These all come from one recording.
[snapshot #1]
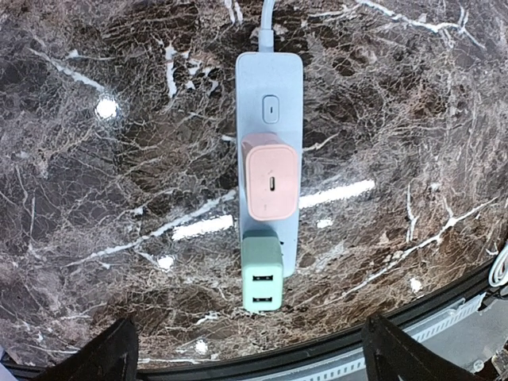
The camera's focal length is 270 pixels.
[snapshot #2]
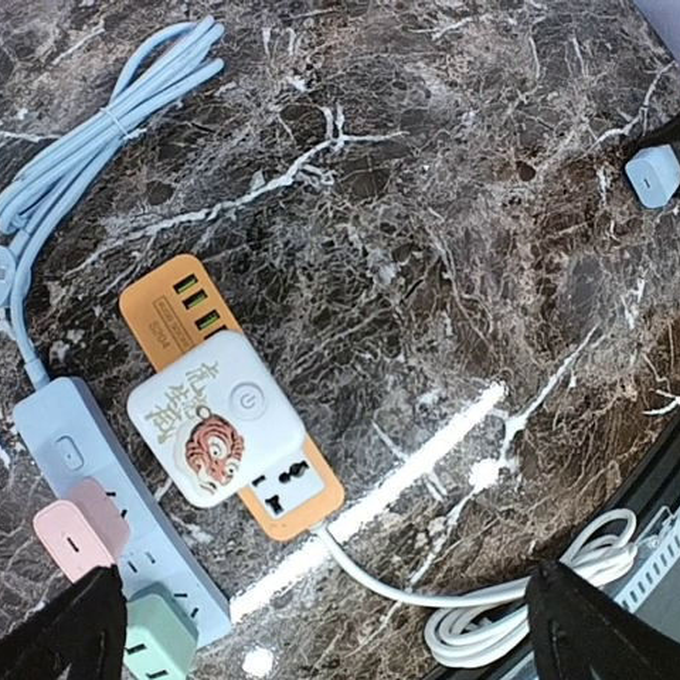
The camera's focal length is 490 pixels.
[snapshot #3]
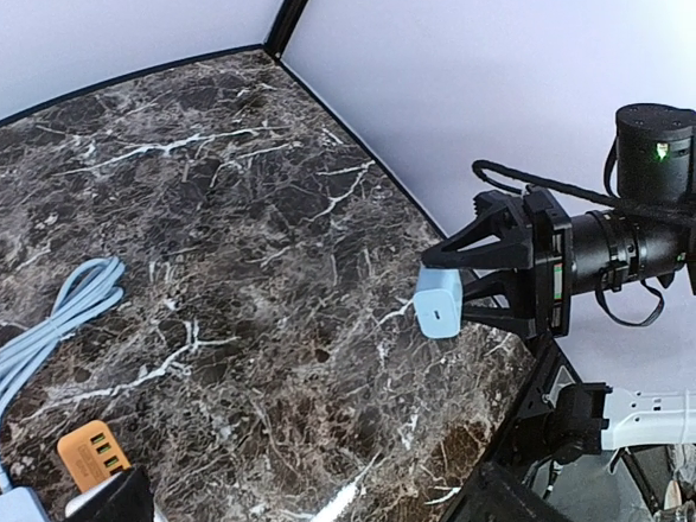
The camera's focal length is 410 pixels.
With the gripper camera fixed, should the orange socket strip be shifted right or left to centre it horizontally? Right.
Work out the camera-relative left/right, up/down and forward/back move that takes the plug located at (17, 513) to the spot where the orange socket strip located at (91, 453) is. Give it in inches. 2.3in right; 1.8in up; 1.9in forward.
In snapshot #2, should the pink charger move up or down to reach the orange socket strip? Up.
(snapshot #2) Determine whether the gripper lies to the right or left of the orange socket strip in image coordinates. Right.
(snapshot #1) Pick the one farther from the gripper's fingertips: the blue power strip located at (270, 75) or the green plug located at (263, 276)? The blue power strip.
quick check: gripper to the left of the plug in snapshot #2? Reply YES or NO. NO.
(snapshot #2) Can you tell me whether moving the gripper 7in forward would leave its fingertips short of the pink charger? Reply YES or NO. NO.
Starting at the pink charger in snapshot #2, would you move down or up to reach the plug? Down.
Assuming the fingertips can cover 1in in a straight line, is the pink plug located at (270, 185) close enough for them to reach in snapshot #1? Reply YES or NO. NO.
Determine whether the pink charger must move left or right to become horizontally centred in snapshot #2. Right.
